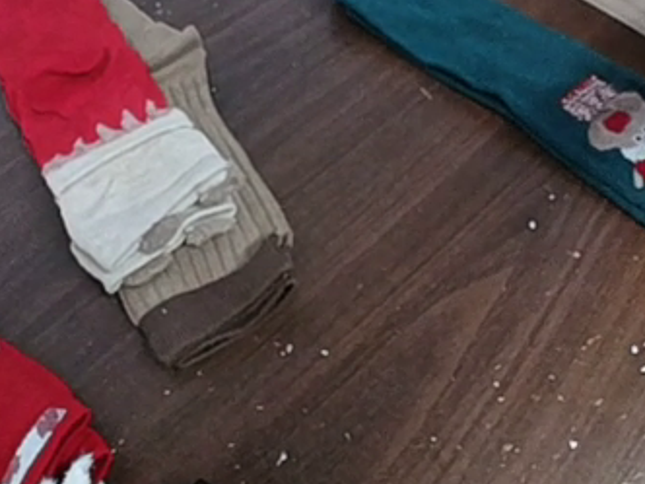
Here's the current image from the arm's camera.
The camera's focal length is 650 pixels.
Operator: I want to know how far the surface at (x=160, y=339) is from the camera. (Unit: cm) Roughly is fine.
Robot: 27 centimeters
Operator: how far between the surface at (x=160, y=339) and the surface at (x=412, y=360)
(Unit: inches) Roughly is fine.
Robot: 4 inches
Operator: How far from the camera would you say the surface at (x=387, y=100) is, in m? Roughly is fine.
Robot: 0.35 meters
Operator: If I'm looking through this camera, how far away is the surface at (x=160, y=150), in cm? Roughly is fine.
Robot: 31 centimeters
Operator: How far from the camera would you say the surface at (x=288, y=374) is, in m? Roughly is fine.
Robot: 0.27 meters
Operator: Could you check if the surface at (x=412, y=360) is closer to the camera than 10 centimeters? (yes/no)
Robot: no
